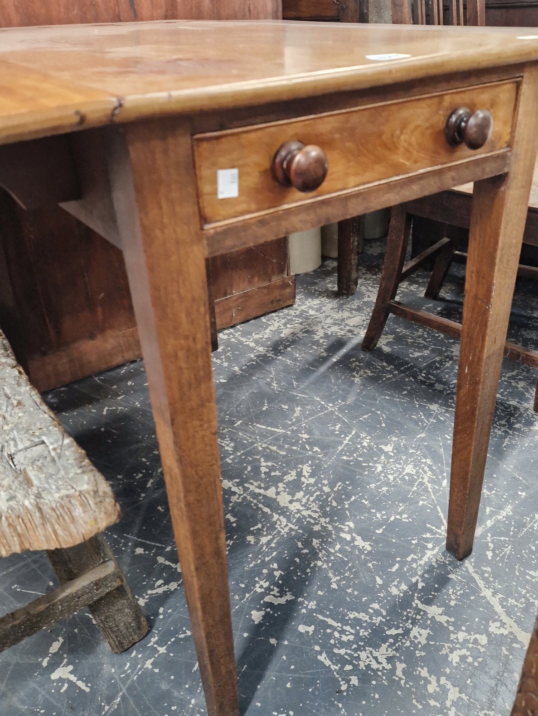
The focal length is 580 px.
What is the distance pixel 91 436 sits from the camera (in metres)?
1.54

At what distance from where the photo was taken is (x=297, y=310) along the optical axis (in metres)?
2.11

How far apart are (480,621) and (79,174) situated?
3.28 ft

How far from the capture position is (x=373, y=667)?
1006 mm

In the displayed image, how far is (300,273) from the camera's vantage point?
237cm

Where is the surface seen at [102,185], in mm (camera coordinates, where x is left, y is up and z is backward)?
(172, 179, -594)

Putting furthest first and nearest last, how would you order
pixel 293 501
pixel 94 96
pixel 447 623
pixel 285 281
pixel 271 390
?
pixel 285 281 > pixel 271 390 > pixel 293 501 > pixel 447 623 > pixel 94 96

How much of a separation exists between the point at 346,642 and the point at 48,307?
1.15 m

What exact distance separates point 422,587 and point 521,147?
82 centimetres

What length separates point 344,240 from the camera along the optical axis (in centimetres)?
204

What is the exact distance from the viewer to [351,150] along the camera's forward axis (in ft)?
2.08

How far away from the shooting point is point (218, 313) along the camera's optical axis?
1.96m

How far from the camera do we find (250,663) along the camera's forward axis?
1.03 metres

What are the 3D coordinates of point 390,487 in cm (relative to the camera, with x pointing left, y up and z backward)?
(-28, -30, -135)

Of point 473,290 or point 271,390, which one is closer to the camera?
point 473,290

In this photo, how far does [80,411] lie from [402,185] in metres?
1.21

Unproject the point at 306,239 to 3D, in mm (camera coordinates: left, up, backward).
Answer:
(-150, 479, -2291)

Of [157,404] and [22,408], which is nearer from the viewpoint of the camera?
[157,404]

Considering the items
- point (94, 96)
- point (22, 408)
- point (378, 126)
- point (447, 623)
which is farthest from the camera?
point (447, 623)

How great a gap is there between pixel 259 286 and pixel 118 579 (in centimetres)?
124

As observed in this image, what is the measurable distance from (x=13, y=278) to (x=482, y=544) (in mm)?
1312

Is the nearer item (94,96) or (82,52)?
(94,96)

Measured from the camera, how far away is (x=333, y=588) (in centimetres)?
114
